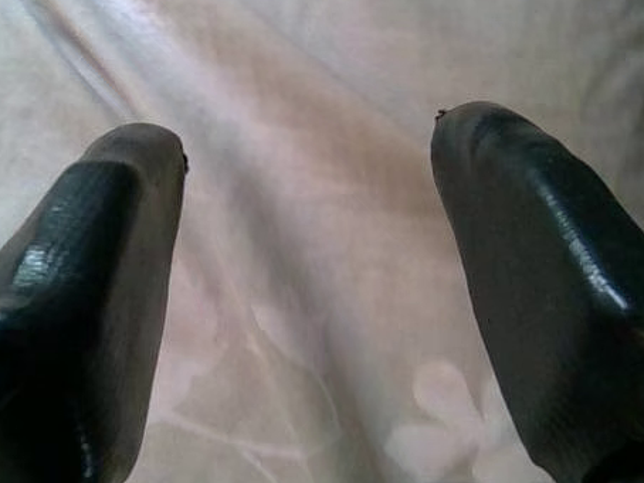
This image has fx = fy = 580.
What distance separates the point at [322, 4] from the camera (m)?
approx. 0.231 m

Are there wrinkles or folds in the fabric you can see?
Yes, there are.

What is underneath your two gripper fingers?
A pale, patterned piece of fabric is underneath my gripper fingers.

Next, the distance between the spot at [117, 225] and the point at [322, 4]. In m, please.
approx. 0.195 m

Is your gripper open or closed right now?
Open

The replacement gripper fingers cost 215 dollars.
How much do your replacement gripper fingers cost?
The replacement gripper fingers cost 215 dollars.

